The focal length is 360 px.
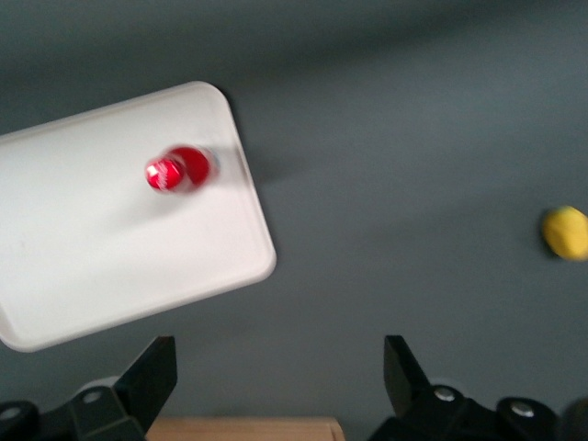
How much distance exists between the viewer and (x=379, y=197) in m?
0.493

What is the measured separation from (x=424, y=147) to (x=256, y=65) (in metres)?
0.250

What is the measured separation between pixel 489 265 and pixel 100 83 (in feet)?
1.932

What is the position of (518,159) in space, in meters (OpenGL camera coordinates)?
(0.319, 0.089, -0.508)

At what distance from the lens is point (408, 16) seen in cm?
45.3

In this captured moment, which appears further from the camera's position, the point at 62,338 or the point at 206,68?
the point at 62,338

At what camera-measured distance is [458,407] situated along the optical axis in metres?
0.089

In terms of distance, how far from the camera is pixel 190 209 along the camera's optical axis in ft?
1.520

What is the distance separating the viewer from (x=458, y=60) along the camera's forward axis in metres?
0.471

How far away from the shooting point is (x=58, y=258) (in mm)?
455

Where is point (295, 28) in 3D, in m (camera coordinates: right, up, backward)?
(-0.004, 0.240, -0.440)

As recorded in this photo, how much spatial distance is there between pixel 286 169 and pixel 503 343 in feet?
1.464

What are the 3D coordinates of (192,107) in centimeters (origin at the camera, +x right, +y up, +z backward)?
(-13.2, 14.2, -43.9)

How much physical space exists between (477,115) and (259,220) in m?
0.334

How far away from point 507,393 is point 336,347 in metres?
0.312

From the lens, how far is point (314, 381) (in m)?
0.535

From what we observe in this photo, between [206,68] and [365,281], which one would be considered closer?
[206,68]

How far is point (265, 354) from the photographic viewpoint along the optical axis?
1.694ft

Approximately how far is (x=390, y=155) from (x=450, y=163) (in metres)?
0.090

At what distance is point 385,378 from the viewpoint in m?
0.135

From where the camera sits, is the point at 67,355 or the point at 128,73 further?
the point at 67,355
